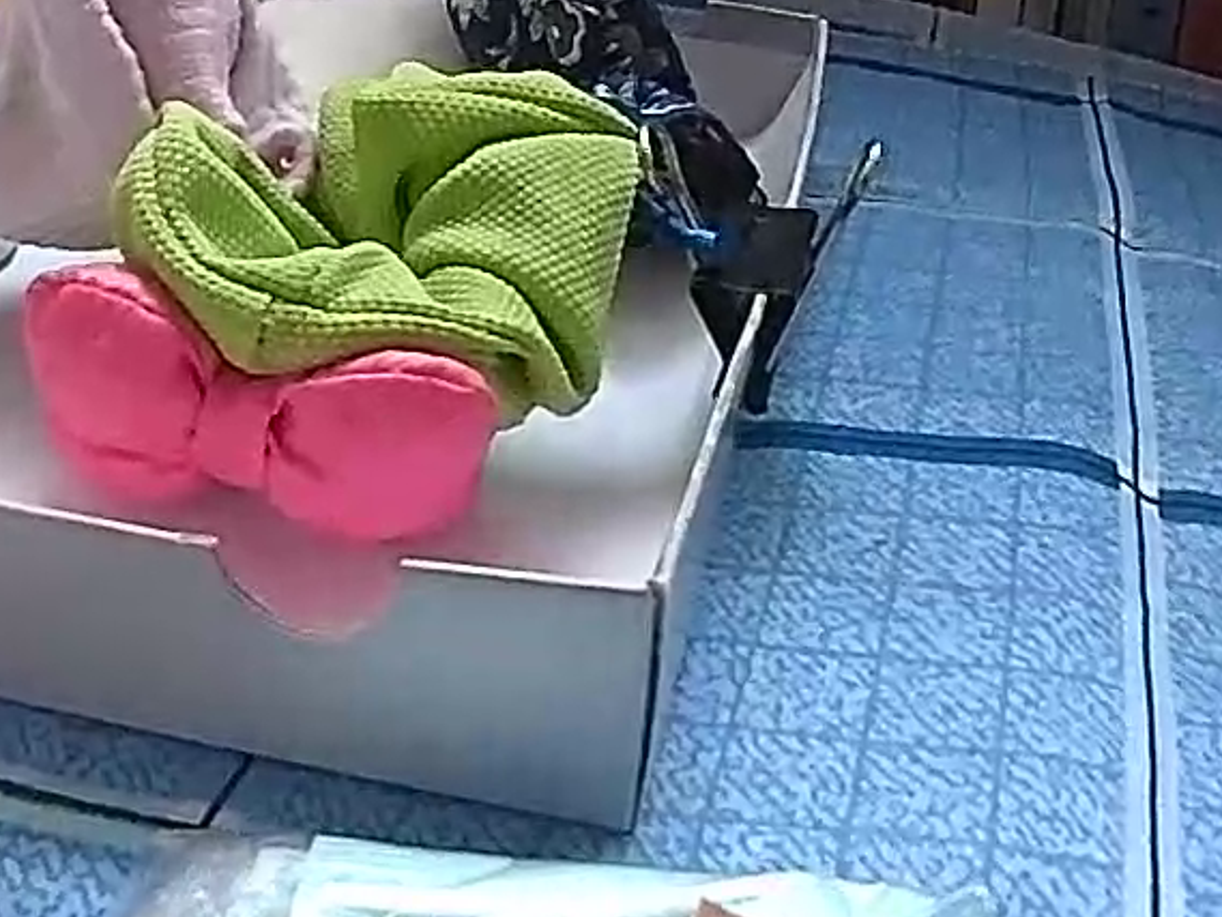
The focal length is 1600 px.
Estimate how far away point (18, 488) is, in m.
0.232
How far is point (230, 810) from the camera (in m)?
0.186
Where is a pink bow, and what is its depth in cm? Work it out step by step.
Position in the image: (376, 443)
Endpoints: (25, 353), (480, 482)
Apparent span = √((480 − 25)² + (482 − 353)²) = 473 px
Actual span ≈ 6.3 cm
Distance = focal length × actual span / apparent span = 1600 × 6.3 / 473 = 21.3 cm
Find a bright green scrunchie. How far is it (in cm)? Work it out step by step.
Position in the image: (460, 220)
Endpoints: (119, 180), (620, 258)
Apparent span = √((620 − 119)² + (258 − 180)²) = 507 px
Actual span ≈ 6.9 cm
Distance = focal length × actual span / apparent span = 1600 × 6.9 / 507 = 21.8 cm
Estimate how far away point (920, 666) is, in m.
0.210
